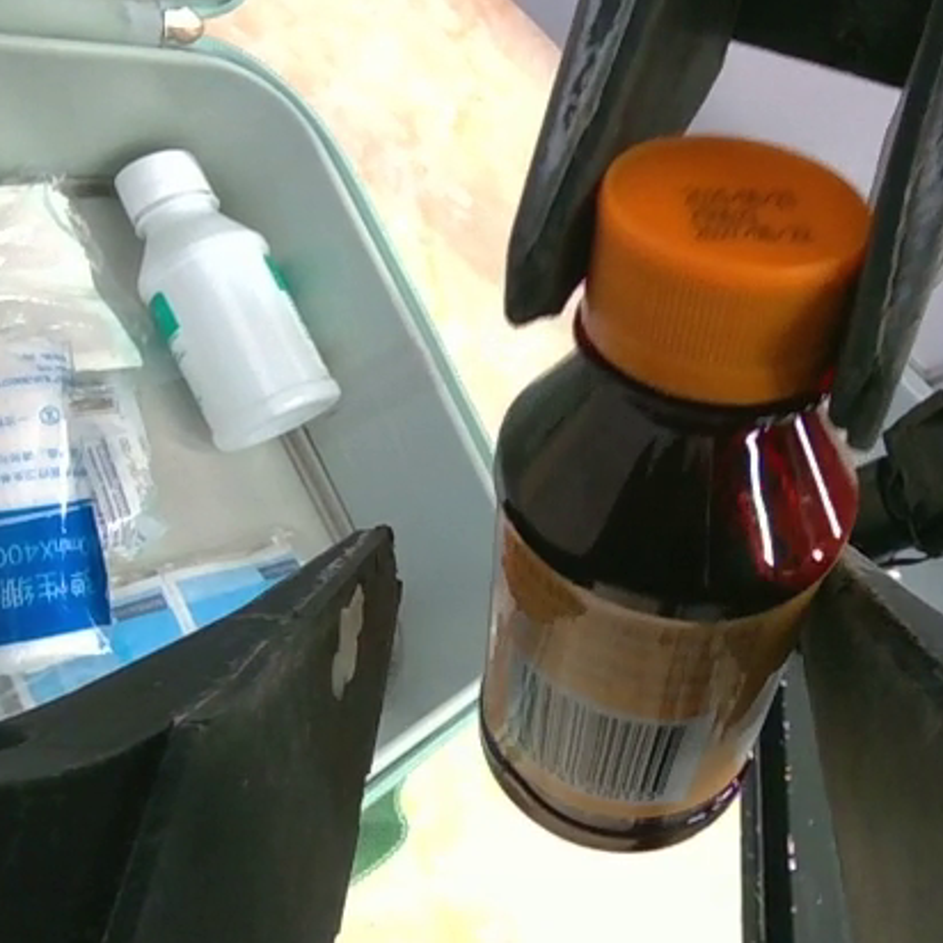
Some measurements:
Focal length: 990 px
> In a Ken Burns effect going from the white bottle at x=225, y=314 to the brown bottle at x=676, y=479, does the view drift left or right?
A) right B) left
A
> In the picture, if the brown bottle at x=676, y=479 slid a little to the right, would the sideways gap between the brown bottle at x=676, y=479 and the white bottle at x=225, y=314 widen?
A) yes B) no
A
